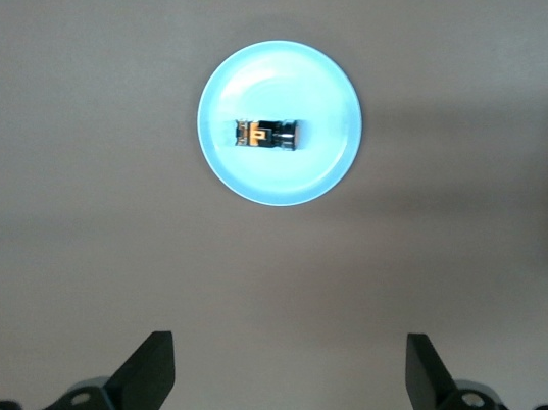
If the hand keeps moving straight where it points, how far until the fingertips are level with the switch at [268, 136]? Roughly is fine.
Roughly 0.28 meters
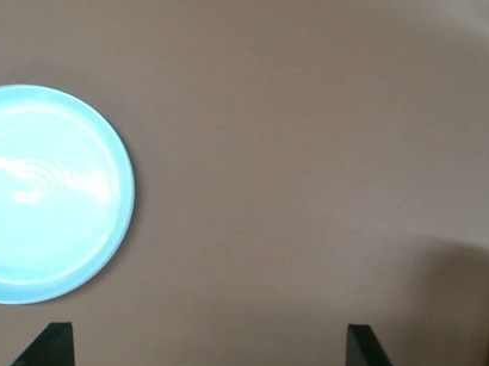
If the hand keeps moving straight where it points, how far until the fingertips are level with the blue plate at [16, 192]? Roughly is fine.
Roughly 0.24 meters
